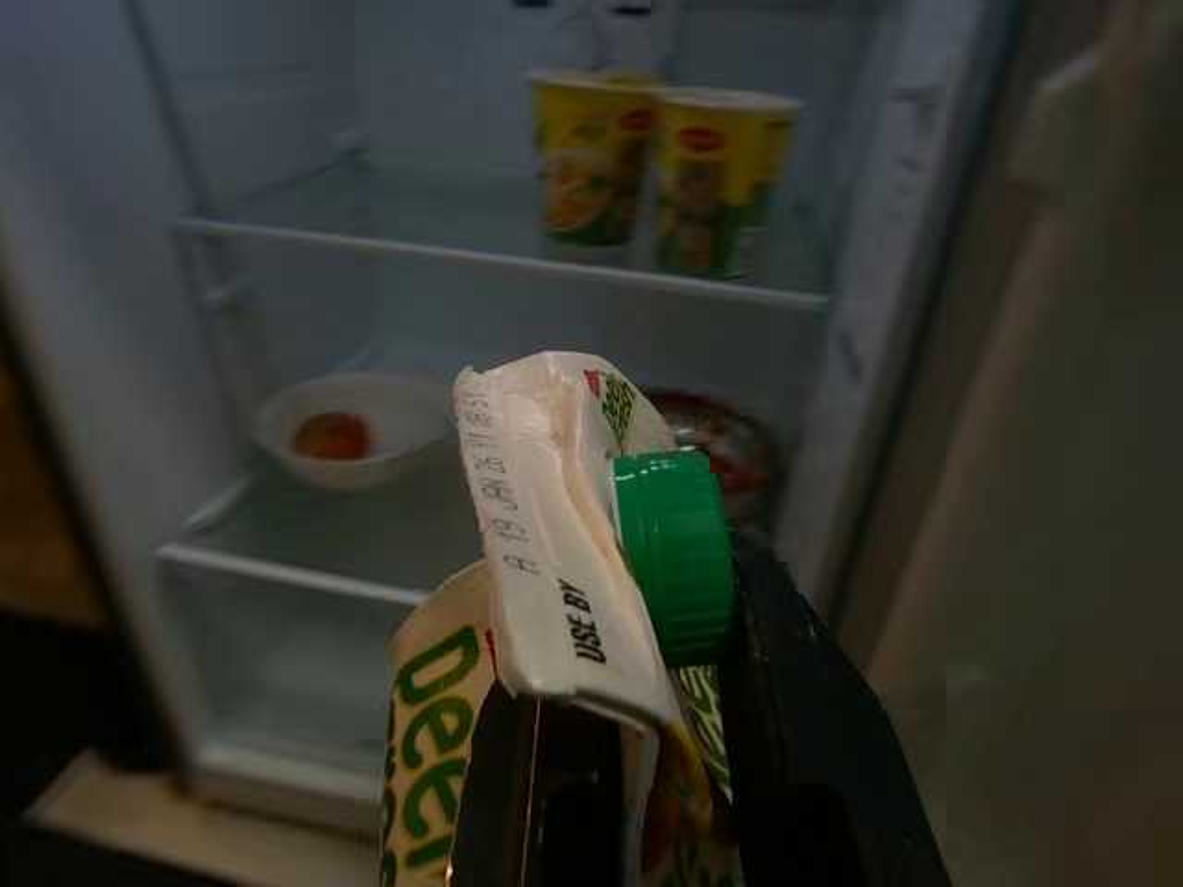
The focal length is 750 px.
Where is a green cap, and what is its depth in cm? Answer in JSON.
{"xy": [671, 549], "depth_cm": 8.2}
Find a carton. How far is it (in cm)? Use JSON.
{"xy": [535, 703], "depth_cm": 6.8}
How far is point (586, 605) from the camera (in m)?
0.072
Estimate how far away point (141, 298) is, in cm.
50.6
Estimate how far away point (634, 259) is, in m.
0.514
